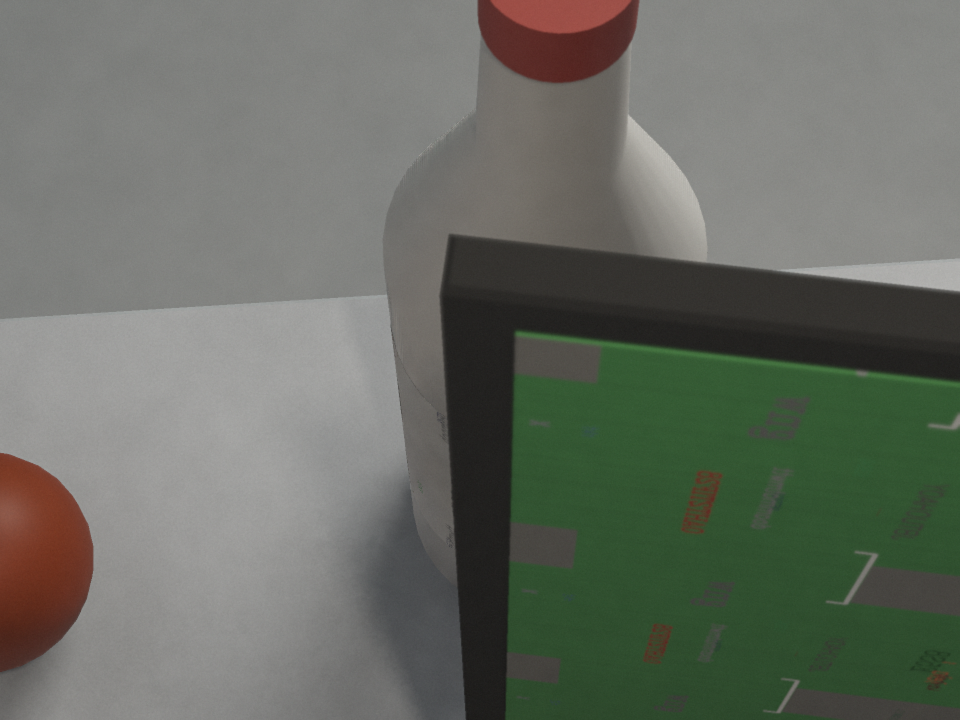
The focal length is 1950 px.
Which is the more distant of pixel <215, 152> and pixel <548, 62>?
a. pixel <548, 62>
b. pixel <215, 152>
b.

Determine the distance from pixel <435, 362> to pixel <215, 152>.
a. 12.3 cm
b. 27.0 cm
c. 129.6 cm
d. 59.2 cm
c.

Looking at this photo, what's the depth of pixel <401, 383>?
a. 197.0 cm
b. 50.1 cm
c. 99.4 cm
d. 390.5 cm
b.

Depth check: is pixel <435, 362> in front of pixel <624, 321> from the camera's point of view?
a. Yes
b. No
b.

